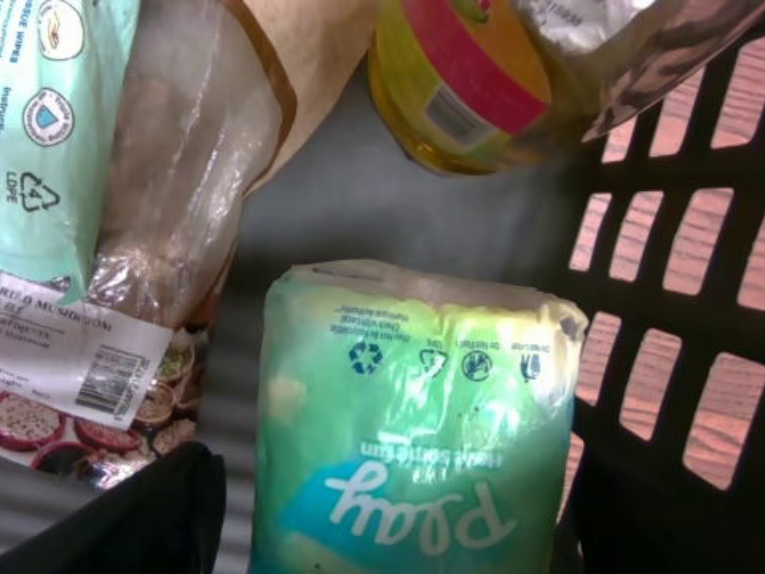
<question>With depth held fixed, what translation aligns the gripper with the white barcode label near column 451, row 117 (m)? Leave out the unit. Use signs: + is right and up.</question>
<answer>(0.014, 0.055)</answer>
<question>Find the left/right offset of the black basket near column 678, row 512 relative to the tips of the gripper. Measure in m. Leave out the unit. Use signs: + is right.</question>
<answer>0.039</answer>
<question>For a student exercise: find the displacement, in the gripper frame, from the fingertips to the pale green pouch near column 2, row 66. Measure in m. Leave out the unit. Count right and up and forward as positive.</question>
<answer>(-0.085, 0.066, 0.051)</answer>
